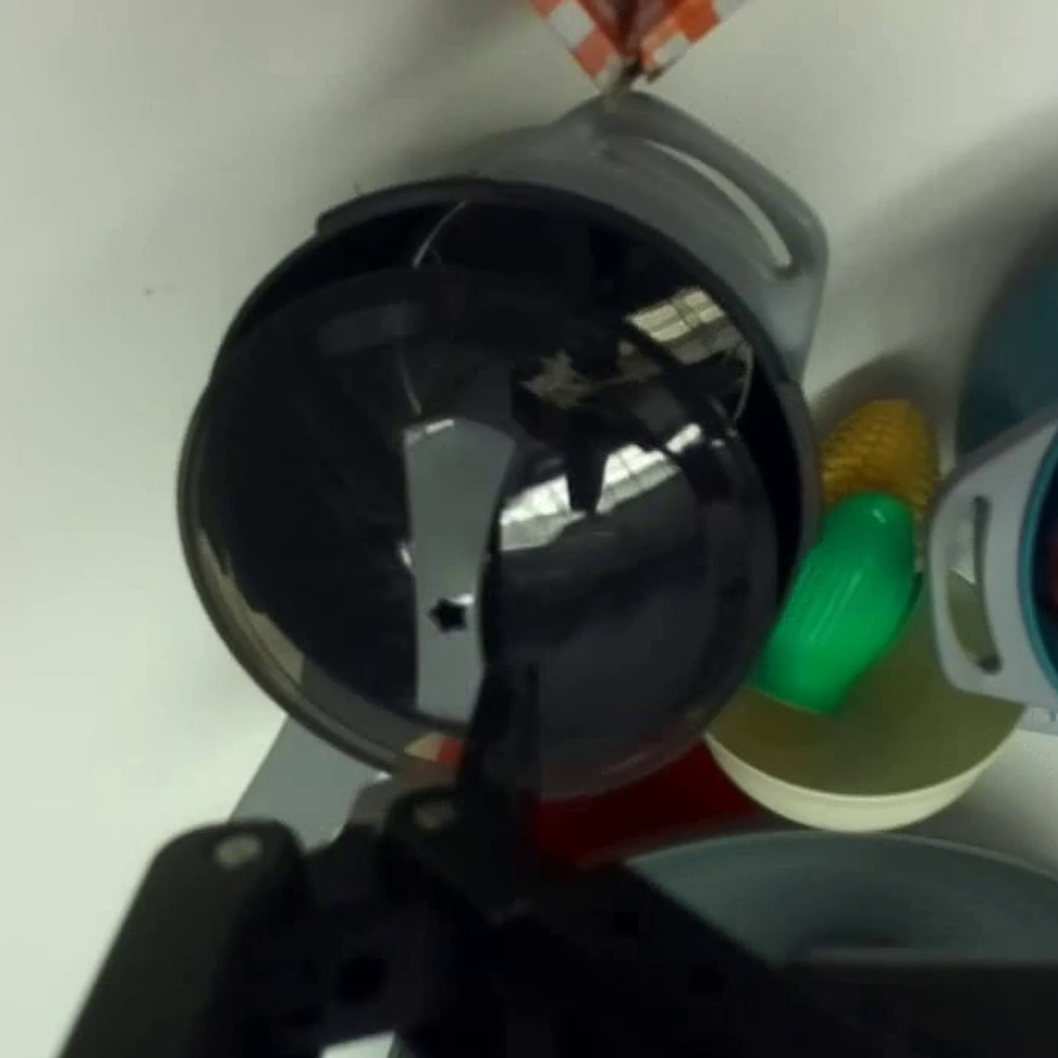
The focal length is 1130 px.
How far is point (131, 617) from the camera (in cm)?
32.3
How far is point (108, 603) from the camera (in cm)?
32.1
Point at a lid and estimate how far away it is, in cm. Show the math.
Position in the image: (472, 489)
Edge pixels: (184, 480), (775, 575)
Apparent span = sqrt((775 - 184)^2 + (575 - 480)^2) = 599 px
Physical span: about 10.7 cm
Depth = focal length * physical span / apparent span = 1130 * 10.7 / 599 = 20.2 cm
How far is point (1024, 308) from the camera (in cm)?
25.8
